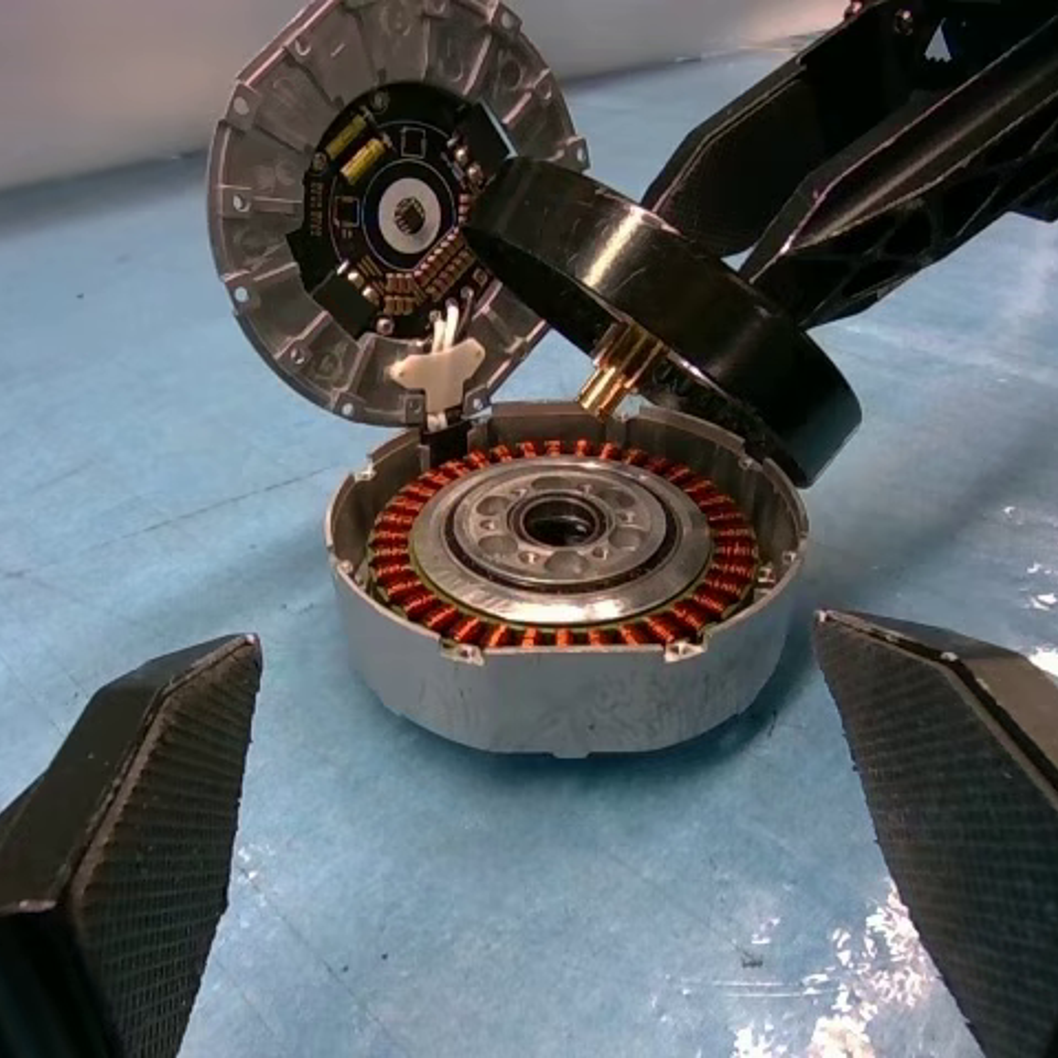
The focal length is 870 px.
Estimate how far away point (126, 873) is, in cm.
6.9
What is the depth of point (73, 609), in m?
0.211
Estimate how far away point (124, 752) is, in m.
0.075
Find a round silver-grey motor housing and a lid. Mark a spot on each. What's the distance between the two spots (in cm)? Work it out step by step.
Round silver-grey motor housing: pixel (646, 695), depth ≈ 14.3 cm
Lid: pixel (677, 331), depth ≈ 13.3 cm
Gap across the image ≈ 5.8 cm
Depth gap = 14.3 − 13.3 = 1.0 cm
Distance = √(gap across the image² + depth gap²) = √(5.8² + 1.0²) = 5.9 cm
